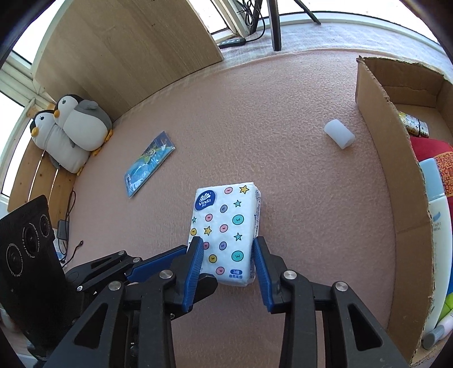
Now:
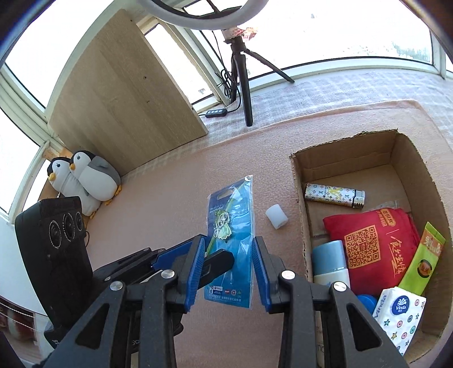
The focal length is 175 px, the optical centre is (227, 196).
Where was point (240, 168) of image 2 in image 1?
[275, 84]
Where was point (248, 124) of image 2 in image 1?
[276, 49]
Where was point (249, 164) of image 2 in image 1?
[286, 81]
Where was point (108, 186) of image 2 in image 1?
[97, 132]
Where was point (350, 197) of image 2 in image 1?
[416, 124]
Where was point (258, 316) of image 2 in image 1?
[326, 280]
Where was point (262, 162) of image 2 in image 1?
[304, 80]
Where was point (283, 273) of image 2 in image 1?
on the gripper
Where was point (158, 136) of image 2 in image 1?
[162, 65]
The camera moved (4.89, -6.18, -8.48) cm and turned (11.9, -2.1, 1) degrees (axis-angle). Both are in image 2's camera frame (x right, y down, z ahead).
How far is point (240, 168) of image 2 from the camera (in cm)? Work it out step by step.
Match in image 1: (275, 84)
Lens distortion: too large to triangulate
Depth ≈ 31.0 cm
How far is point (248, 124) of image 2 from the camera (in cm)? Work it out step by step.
Match in image 1: (276, 49)
Lens distortion: too large to triangulate
Depth ≈ 35.7 cm
